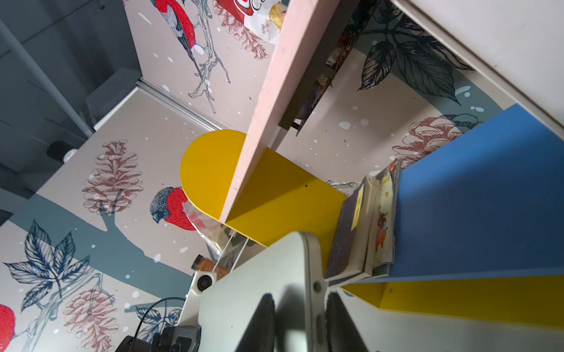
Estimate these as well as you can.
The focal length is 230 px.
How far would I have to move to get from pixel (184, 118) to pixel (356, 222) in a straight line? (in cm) Roughly 77.4 centimetres in a straight line.
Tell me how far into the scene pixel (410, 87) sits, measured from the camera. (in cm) Pixel (410, 87) sits about 51.7 centimetres away.
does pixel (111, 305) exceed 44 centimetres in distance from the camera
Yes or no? yes
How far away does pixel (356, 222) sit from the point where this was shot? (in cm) Depth: 44.2 centimetres.
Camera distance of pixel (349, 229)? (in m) I'd say 0.462 metres.
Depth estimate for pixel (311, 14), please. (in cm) Its depth is about 11.1 centimetres.
